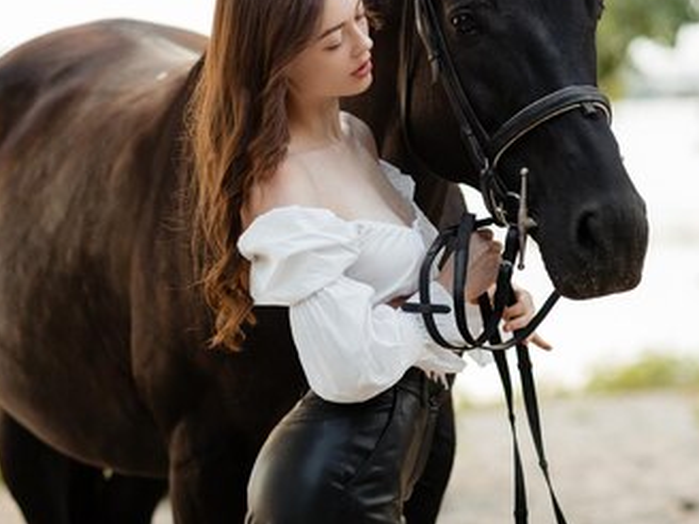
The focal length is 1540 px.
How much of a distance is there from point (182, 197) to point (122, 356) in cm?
45

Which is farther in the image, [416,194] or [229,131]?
[416,194]

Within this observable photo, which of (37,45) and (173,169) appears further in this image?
(37,45)

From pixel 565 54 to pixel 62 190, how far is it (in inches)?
52.5

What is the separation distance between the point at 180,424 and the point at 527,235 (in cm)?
76

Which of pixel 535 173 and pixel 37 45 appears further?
pixel 37 45

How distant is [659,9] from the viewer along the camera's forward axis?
907 centimetres

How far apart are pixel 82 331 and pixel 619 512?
4.01 metres

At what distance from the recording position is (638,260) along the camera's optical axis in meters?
1.94

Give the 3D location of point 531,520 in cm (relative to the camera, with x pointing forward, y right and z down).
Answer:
(632, 74, 105)

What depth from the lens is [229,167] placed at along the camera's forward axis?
193cm

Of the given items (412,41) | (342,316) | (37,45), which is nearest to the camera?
(342,316)

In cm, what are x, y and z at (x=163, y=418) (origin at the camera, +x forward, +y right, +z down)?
(253, -31, 26)

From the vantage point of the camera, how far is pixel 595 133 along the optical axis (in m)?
1.98

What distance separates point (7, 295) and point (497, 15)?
1.50 metres

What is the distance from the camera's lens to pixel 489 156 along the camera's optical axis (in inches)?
81.3

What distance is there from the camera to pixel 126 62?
3575mm

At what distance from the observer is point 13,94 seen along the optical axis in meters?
3.81

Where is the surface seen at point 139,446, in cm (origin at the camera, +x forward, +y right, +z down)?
(286, -39, 34)

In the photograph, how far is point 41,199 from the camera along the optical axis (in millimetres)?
3161

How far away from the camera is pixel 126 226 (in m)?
2.72

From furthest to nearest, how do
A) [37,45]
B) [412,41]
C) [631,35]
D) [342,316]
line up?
[631,35] → [37,45] → [412,41] → [342,316]

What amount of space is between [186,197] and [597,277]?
769 millimetres
